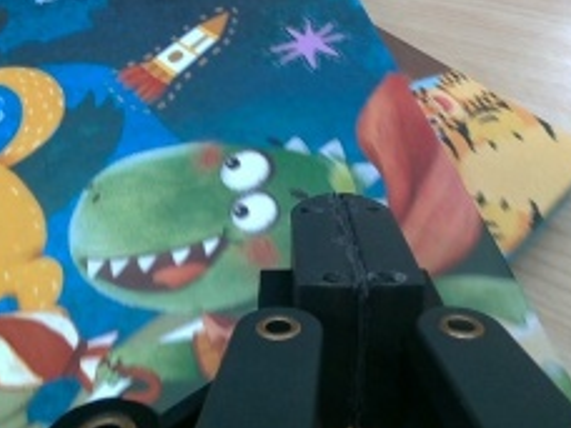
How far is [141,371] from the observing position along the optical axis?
11.5cm

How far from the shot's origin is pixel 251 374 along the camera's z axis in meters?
0.061

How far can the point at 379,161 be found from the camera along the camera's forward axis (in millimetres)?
139

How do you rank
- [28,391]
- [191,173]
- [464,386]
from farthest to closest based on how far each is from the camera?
[191,173] → [28,391] → [464,386]

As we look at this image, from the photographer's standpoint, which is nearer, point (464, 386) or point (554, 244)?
point (464, 386)

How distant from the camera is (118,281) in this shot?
0.417ft

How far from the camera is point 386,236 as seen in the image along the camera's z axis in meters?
0.084

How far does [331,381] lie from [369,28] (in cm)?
12.3

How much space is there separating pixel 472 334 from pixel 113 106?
0.126 m

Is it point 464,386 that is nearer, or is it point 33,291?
point 464,386

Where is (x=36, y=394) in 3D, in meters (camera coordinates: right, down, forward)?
(-0.052, 0.038, 0.115)

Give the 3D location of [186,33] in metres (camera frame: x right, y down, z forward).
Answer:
(-0.032, -0.058, 0.174)

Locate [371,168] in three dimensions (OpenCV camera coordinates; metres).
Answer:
(0.022, -0.011, 0.138)

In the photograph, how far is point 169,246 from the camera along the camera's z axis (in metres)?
0.131

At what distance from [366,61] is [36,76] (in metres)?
0.102

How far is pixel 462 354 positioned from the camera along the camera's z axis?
6.4 centimetres

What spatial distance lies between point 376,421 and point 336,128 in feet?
0.286

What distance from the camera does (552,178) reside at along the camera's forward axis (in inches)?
5.53

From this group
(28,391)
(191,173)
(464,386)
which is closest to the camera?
(464,386)

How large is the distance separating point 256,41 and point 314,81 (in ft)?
0.086

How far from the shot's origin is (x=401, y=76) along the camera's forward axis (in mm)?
154

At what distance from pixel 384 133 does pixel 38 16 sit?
0.128 meters

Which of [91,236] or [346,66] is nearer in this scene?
[91,236]
